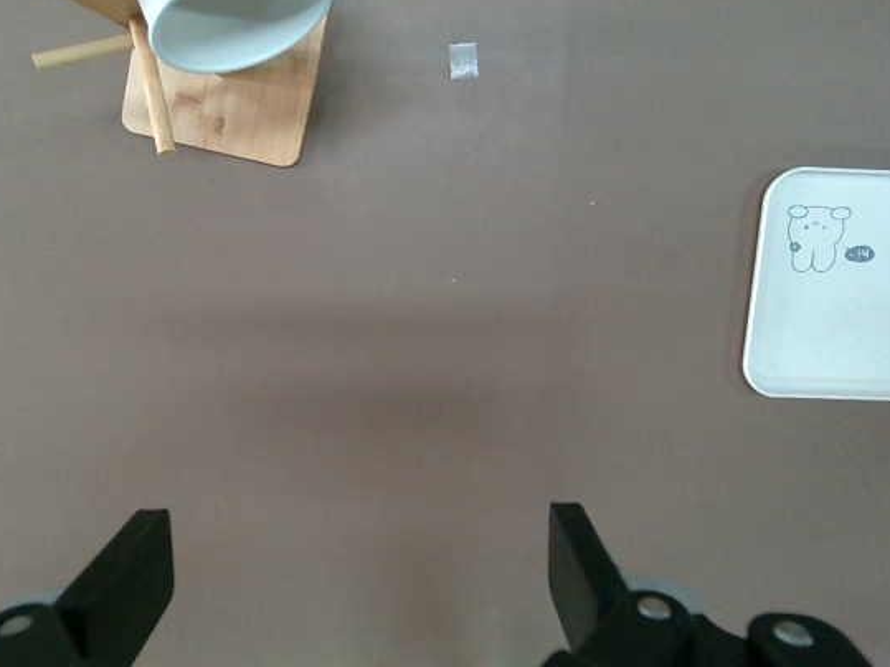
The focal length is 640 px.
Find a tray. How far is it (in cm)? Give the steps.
Position in the image: (837, 311)
Edges: (834, 398), (841, 169)
Span in the image = √((841 − 834)² + (398 − 169)²) = 229 px
True span ≈ 22.1 cm
Distance from the camera = focal length × true span / span in the image = 640 × 22.1 / 229 = 61.8 cm
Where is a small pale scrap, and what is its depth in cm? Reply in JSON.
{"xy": [463, 55], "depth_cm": 56.8}
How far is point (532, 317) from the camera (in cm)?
60.6
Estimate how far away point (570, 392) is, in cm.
61.8
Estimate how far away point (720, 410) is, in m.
0.622
